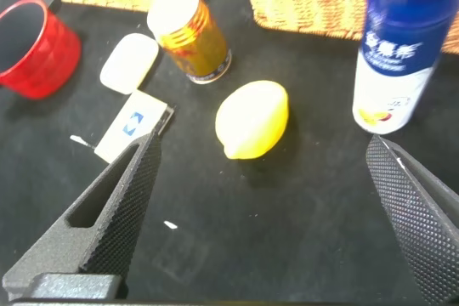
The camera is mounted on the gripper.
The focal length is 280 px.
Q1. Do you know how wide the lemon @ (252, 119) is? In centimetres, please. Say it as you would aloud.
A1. Seven centimetres

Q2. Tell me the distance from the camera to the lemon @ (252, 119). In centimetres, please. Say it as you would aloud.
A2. Twenty-six centimetres

